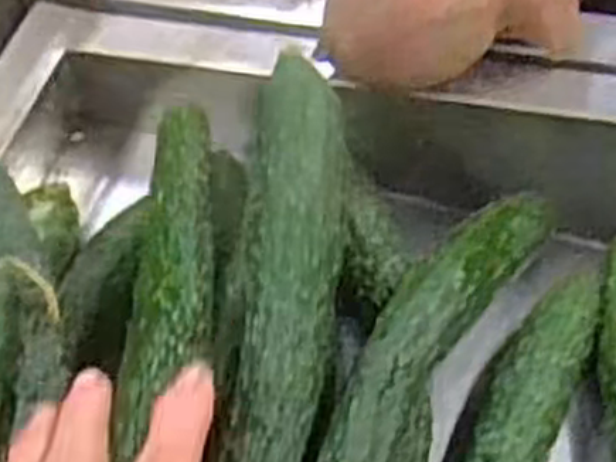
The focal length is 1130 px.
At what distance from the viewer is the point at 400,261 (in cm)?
50.0

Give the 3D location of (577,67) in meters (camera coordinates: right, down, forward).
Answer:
(0.121, -0.074, 0.500)

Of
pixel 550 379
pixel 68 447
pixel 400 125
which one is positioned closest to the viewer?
pixel 68 447

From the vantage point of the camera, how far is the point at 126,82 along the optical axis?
0.569 meters

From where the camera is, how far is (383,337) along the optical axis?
43.5cm

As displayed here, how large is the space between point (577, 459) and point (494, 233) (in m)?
0.104

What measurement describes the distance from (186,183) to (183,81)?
0.408 feet

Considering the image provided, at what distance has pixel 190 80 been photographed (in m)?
0.567

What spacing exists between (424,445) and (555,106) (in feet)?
0.518

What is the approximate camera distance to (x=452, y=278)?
1.512ft

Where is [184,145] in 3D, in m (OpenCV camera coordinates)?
(-0.050, -0.035, 0.471)

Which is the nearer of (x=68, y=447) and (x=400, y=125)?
(x=68, y=447)

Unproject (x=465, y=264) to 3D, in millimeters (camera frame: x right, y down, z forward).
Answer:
(66, 14, 468)

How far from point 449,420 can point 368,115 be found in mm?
144

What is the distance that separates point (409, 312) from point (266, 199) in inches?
2.90

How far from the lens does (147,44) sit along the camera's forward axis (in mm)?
539

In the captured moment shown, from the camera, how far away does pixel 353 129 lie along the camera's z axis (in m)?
0.523

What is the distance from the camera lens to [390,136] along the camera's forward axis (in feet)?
1.725

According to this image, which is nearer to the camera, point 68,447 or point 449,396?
point 68,447

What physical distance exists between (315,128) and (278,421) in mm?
114

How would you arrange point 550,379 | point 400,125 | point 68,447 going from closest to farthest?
point 68,447
point 550,379
point 400,125

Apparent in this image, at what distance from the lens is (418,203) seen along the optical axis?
0.526 meters
